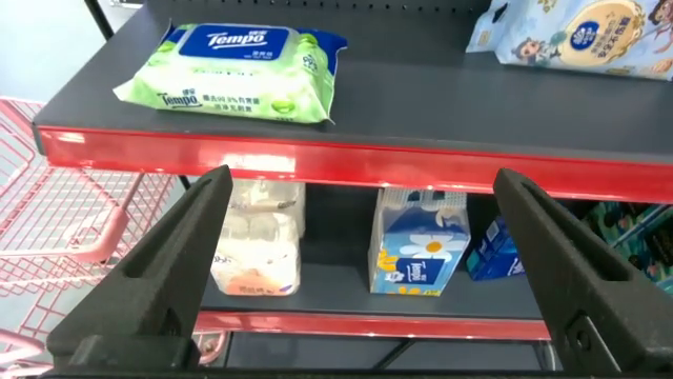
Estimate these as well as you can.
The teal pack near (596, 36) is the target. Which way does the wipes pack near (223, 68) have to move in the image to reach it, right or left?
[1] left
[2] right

2

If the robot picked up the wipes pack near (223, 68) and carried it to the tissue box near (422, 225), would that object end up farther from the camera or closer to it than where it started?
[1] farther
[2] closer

1

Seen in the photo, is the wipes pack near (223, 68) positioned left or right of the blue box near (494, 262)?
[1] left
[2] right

1

